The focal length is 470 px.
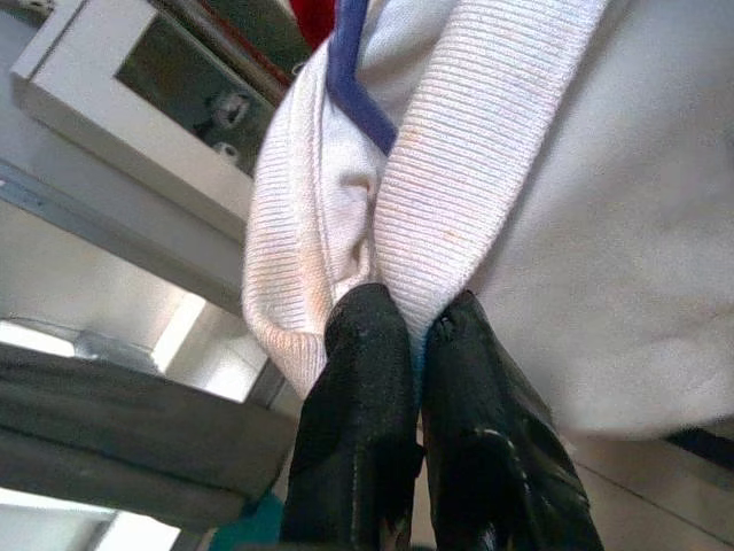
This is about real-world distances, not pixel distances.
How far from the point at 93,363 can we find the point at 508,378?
0.99 metres

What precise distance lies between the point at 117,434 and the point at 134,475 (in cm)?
9.9

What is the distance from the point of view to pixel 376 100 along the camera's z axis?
0.10 metres

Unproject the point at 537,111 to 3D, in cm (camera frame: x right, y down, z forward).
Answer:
(2.7, -2.7, 7.7)

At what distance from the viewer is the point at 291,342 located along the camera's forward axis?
0.10 meters

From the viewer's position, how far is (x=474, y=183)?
7.8 cm

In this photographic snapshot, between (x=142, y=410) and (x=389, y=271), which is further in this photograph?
(x=142, y=410)

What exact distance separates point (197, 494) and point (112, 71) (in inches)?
33.41

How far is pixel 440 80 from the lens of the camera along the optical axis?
3.15 inches

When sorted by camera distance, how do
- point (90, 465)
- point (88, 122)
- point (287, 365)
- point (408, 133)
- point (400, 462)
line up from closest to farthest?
point (400, 462) → point (408, 133) → point (287, 365) → point (88, 122) → point (90, 465)

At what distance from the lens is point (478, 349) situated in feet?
0.23

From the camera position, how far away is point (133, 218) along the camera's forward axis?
0.96 m

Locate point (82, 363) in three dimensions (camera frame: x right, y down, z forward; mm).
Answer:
(-546, 166, 860)

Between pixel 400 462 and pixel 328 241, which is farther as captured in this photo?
pixel 328 241

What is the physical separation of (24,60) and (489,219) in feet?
2.22

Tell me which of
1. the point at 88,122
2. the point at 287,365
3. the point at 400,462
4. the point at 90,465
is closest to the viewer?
the point at 400,462

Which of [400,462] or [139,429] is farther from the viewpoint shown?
[139,429]

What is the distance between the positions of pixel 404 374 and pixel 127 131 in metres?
0.68

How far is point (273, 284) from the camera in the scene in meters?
0.11

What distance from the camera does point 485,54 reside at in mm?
76

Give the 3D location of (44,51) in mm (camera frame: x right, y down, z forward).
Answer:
(-395, -268, 550)

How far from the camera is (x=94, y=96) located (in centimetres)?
59.1

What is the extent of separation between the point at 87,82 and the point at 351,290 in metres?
0.66
